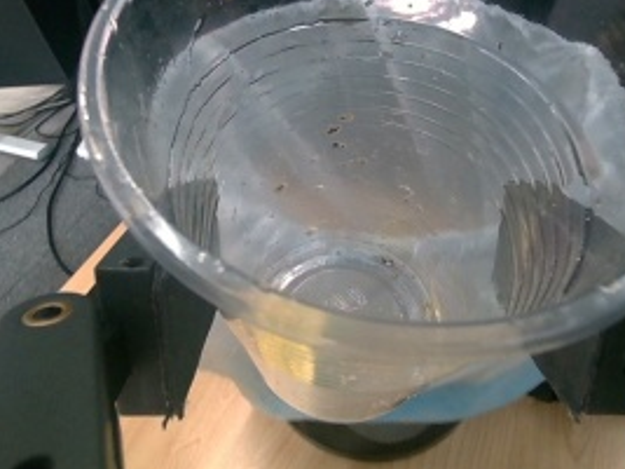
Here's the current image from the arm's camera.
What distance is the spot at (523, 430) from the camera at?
0.40m.

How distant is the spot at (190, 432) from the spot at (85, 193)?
1.36m.

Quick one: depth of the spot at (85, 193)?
1.60m.

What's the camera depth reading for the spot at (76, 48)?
1.72m.

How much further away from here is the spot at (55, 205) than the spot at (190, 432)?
1.15m.

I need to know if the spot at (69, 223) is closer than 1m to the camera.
Nope.

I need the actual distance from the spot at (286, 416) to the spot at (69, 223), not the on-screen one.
1.43m.

